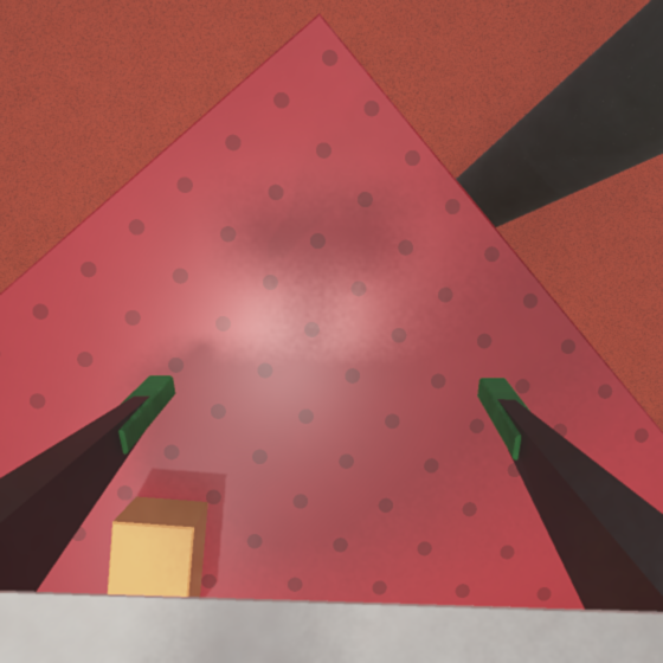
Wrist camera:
tcp to the block along the approach axis, how far
No need to be exact.
Roughly 25 millimetres ahead of the tips.
tcp to point (133, 339) along the approach axis, how far
No need to be exact.
Roughly 82 millimetres ahead of the tips.
tcp to point (121, 391) along the approach axis, how far
No need to be exact.
Roughly 73 millimetres ahead of the tips.
tcp to point (371, 251) along the approach axis, how far
No need to be exact.
Roughly 108 millimetres ahead of the tips.
Tell me whether the hand should shift up or down, as the wrist camera sees it, to point at the block.
The gripper should go down.
For alignment with point (371, 251), how should the TCP move sideways and vertically in the tool frame? No need to be exact.
That's 21 millimetres right and 31 millimetres up.
Point (121, 391) is the target. How far do I shift sideways and vertically to align? No need to be exact.
Correction is 120 millimetres left and 44 millimetres down.
In this wrist-cam shot, is the block right of the fingers? Write 1 for yes and 0 for no.
0
